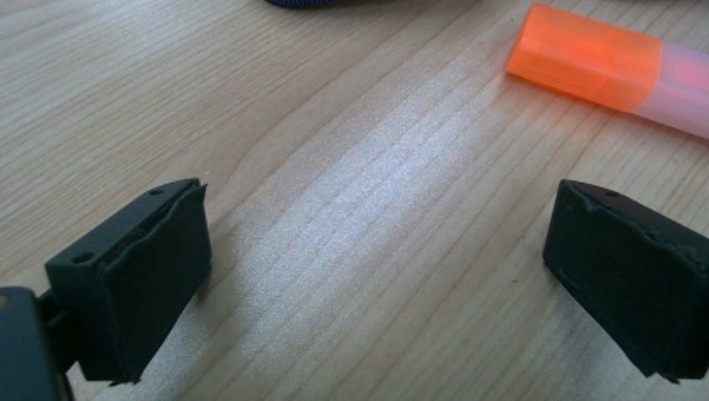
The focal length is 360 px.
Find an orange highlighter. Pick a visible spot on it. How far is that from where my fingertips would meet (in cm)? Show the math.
Where the fingertips would meet: at (386, 207), depth ≈ 11.2 cm
Orange highlighter: at (604, 62), depth ≈ 10.7 cm
Ahead = object depth − fingertip depth = 10.7 − 11.2 = -0.5 cm
Right of the fingertips ≈ 6.4 cm
Down from the fingertips ≈ -4.3 cm
Straight-line distance = √(ahead² + right² + down²) = √((-0.5)² + 6.4² + (-4.3)²) = 7.7 cm
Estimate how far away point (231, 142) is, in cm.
11.2
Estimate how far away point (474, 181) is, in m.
0.11
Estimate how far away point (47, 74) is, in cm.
12.2
